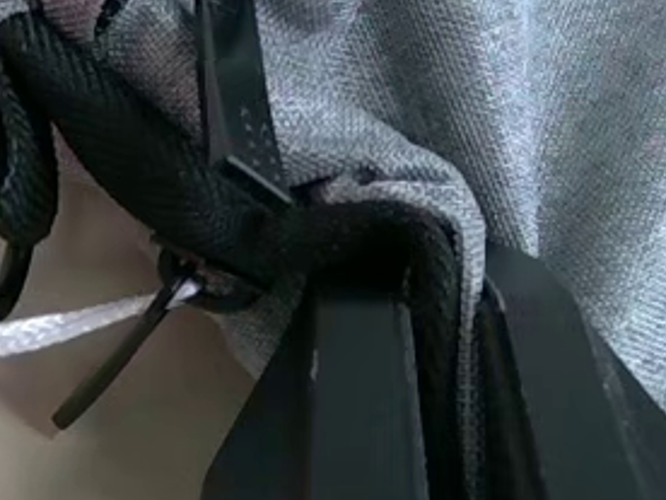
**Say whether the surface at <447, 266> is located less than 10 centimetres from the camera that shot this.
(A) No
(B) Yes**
B

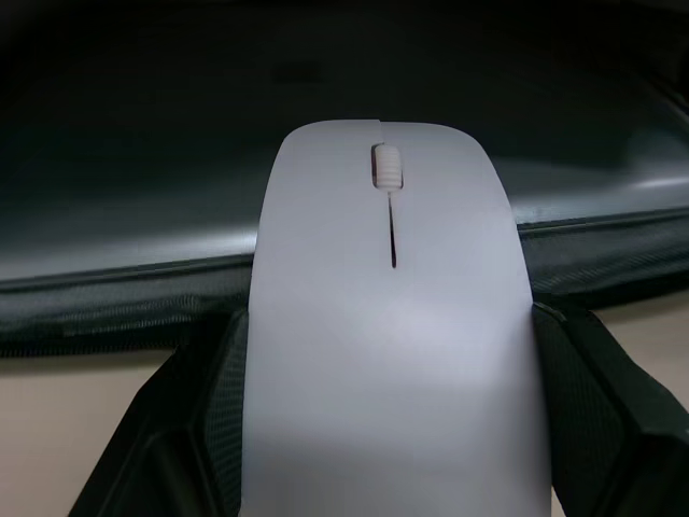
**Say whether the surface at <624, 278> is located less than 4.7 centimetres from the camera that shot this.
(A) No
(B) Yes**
A

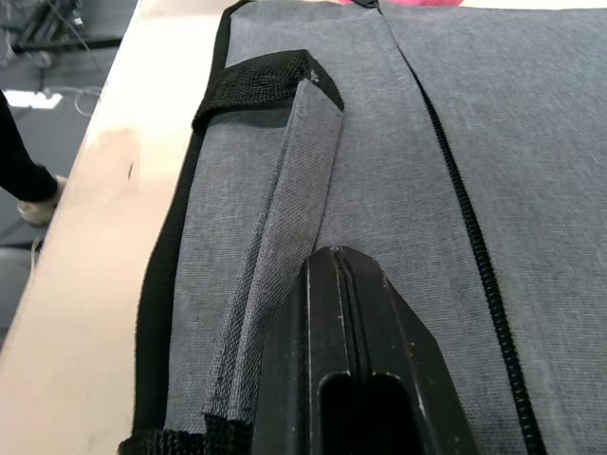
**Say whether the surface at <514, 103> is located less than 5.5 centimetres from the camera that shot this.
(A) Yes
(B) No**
B

